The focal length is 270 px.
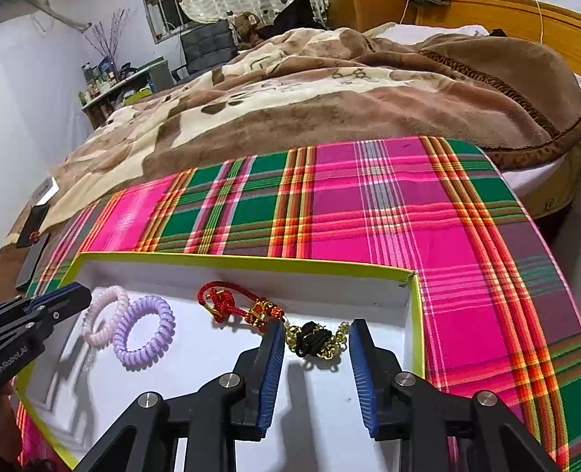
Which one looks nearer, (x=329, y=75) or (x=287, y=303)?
(x=287, y=303)

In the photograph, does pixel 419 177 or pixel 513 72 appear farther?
pixel 513 72

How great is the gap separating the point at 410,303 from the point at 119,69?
2829mm

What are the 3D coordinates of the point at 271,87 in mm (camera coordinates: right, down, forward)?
(-63, -436, 717)

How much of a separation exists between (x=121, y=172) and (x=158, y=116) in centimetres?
32.9

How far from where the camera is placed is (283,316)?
0.486 ft

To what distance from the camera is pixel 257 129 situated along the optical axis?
1.663ft

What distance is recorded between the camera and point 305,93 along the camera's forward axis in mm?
599

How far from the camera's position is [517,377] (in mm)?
91

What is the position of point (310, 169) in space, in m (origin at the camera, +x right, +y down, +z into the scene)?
(0.018, -0.063, 0.257)

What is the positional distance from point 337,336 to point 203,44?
2529 mm

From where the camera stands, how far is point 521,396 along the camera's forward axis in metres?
0.08

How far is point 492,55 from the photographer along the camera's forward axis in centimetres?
43.7

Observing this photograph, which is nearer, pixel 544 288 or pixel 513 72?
pixel 544 288

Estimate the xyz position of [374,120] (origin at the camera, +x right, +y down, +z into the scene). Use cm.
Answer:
(14.1, -20.4, 43.4)

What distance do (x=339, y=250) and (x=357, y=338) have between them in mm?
86

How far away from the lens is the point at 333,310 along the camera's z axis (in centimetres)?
14.5

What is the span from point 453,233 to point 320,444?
0.16 meters

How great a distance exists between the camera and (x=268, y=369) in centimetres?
8.6

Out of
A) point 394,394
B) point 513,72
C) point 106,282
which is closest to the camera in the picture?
point 394,394

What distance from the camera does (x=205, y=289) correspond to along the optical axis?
16.0cm

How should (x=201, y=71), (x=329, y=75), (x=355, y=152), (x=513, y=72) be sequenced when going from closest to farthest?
(x=355, y=152), (x=513, y=72), (x=329, y=75), (x=201, y=71)

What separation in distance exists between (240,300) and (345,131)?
374 mm
